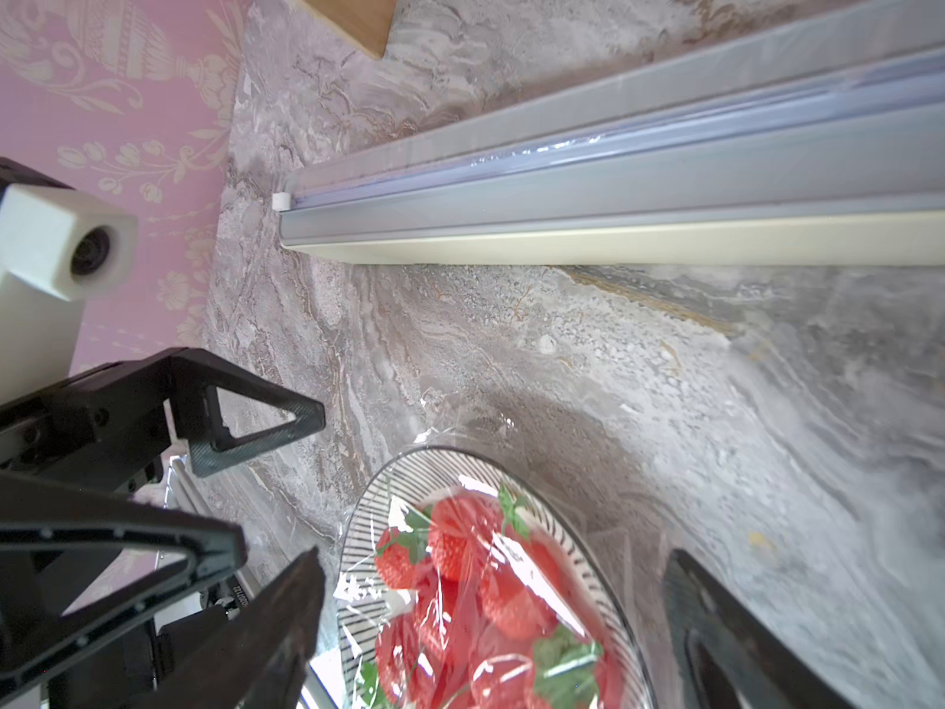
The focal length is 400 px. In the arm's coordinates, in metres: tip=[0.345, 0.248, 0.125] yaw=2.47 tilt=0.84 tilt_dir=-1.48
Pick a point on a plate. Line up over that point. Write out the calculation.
Plate: at (425, 471)
Where the gripper would land: (639, 489)
Offset right in the picture: about -0.100 m
Offset up in the picture: about 0.001 m
Picture right, in the arm's axes = (cos(yaw), sin(yaw)) = (cos(2.47), sin(2.47)) = (-0.783, 0.622)
Picture up, in the arm's axes = (-sin(yaw), cos(yaw)) = (-0.622, -0.783)
Move = offset right * picture right + offset up * picture up = -0.100 * (-0.783, 0.622) + 0.001 * (-0.622, -0.783) = (0.078, -0.063) m
Target = tip + move = (0.345, 0.248) + (0.078, -0.063) = (0.423, 0.185) m
Length of the move = sqrt(0.078^2 + (-0.063)^2) = 0.100 m
Lined up before moving (within 0.02 m)? 0.100 >= 0.02, so no
